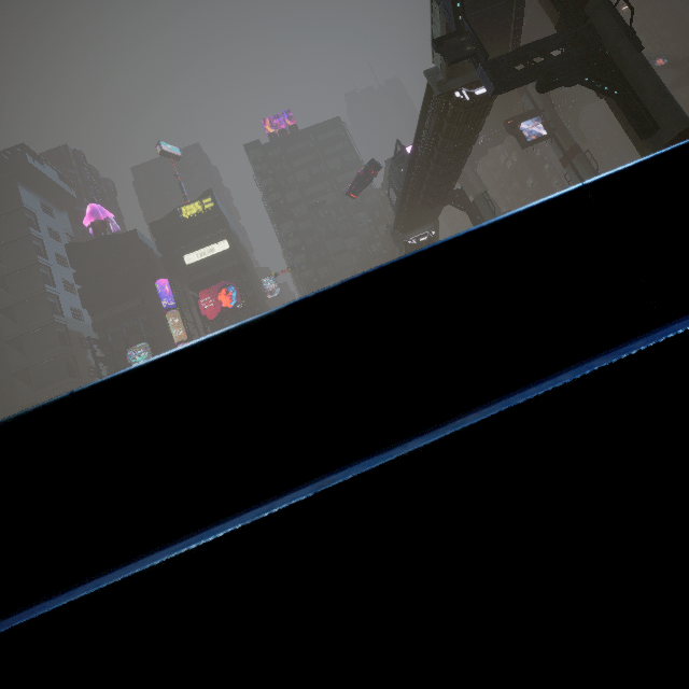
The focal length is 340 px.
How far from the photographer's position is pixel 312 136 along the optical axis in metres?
61.3

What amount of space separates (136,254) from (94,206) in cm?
1406

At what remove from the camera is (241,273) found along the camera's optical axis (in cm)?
5750

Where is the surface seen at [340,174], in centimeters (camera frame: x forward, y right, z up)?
(6072, -66, 2989)

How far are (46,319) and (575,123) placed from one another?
91.8 metres

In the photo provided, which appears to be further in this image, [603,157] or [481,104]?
[603,157]

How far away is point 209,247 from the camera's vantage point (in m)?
56.4

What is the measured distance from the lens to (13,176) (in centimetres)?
6525

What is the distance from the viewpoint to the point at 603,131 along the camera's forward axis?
60406 millimetres

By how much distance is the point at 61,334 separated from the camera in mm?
61125

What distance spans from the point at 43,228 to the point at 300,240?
52.9m

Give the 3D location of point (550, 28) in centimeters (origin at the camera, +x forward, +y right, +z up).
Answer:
(3550, 2124, 3256)

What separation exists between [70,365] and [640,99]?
253 feet

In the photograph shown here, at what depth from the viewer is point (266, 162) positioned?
58812 millimetres

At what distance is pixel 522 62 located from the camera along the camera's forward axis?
1656 cm

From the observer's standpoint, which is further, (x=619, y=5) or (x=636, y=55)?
(x=619, y=5)

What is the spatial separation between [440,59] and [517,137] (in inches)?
687

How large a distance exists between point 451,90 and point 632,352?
2608 centimetres

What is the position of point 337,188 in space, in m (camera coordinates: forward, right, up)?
(59.31, -1.20, 26.78)

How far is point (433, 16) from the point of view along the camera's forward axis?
19547mm

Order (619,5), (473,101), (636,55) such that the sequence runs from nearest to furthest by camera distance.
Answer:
(636,55), (473,101), (619,5)

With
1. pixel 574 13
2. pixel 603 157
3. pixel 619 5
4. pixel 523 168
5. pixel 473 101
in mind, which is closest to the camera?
pixel 574 13

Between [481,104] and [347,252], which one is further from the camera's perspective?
[347,252]
